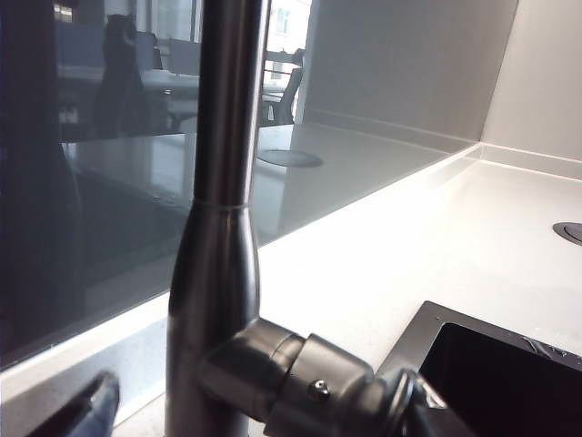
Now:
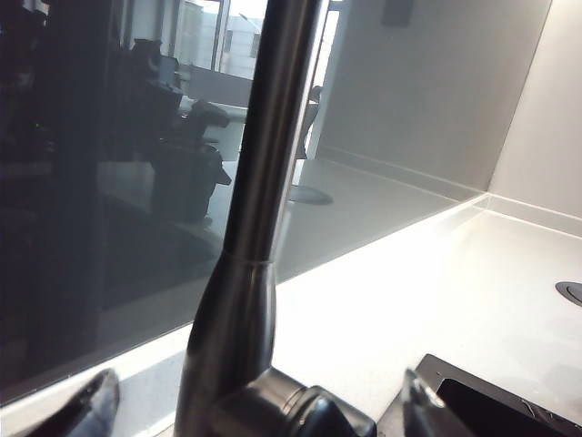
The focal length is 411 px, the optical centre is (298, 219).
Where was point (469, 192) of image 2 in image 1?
[461, 143]
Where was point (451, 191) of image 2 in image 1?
[442, 144]
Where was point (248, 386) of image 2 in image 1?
[235, 337]
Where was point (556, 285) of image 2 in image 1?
[554, 226]
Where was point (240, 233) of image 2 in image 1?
[210, 177]
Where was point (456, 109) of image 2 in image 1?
[442, 54]
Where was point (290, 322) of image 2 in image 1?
[286, 282]
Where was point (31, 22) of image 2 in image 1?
out of view
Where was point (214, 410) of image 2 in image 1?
[202, 364]
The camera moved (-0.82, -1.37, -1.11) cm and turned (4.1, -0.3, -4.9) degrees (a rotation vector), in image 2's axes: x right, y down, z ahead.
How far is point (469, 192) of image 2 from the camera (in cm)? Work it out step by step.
Match in image 1: (461, 143)
Lens distortion: small
Corrected for the turn = (461, 143) rotated by (-4.1, 0.3, 4.9) degrees = (467, 187)
Parallax in y = 187 - 192 = -5 px, too small to triangulate
Depth: about 102.7 cm
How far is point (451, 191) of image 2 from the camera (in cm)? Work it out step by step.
Match in image 1: (442, 144)
Lens distortion: small
Corrected for the turn = (442, 144) rotated by (-4.1, 0.3, 4.9) degrees = (448, 186)
Parallax in y = 186 - 191 = -5 px, too small to triangulate
Depth: about 86.4 cm
